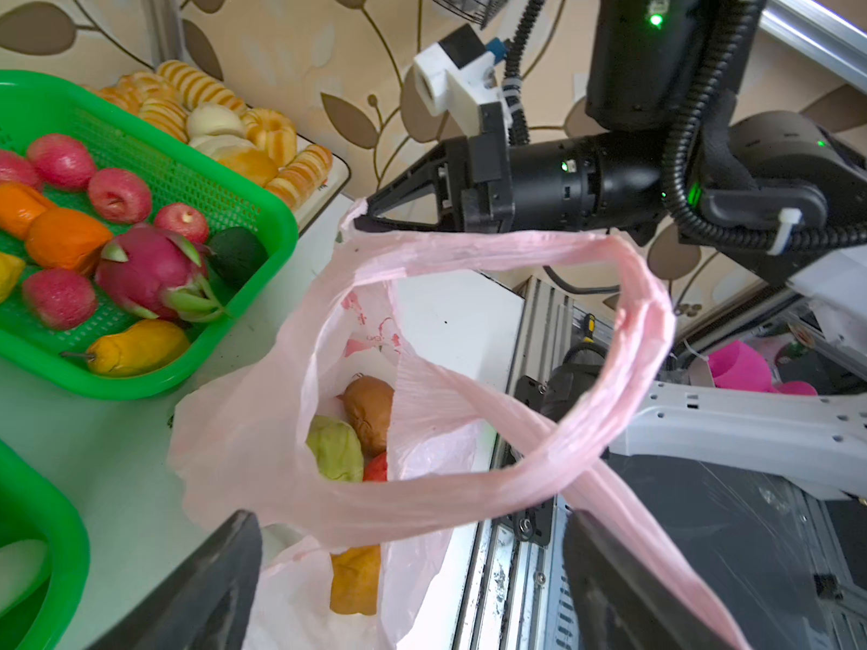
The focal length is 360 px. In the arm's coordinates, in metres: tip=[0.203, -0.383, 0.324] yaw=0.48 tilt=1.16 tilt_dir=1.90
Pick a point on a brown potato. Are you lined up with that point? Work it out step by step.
Brown potato: pixel (366, 396)
Where the gripper would land if it went straight down: (385, 551)
Offset right in the picture ≈ 0.032 m, ignoring height (the point only appears left of the landing spot because of the viewpoint)
Offset up in the picture ≈ 0.167 m
Picture right, in the arm's axes = (cos(yaw), sin(yaw)) = (cos(0.48), sin(0.48)) = (0.887, 0.462)
Picture up, in the arm's axes = (-sin(yaw), cos(yaw)) = (-0.462, 0.887)
Move = offset right * picture right + offset up * picture up = 0.032 * (0.887, 0.462) + 0.167 * (-0.462, 0.887) = (-0.049, 0.163) m
Target = tip + move = (0.203, -0.383) + (-0.049, 0.163) = (0.154, -0.220) m
Length of the move = sqrt((-0.049)^2 + 0.163^2) = 0.170 m
Lined up (within 0.02 m)? 0.170 >= 0.02, so no
